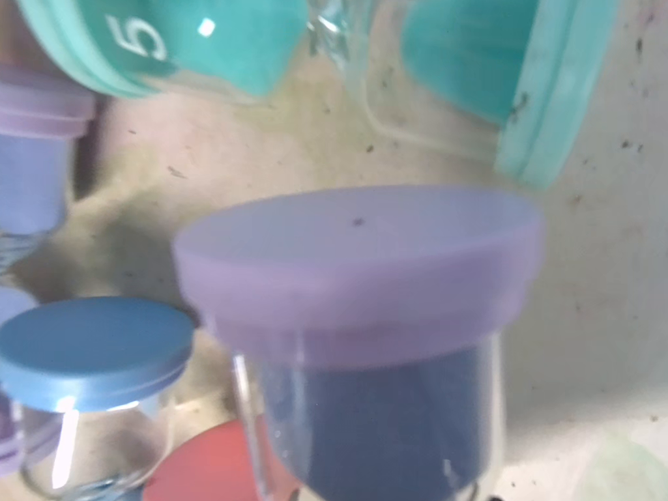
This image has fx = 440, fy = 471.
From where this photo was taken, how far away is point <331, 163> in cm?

Approx. 11.7 cm

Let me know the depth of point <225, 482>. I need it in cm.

Approx. 11.2 cm

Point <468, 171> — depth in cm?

Approx. 10.7 cm

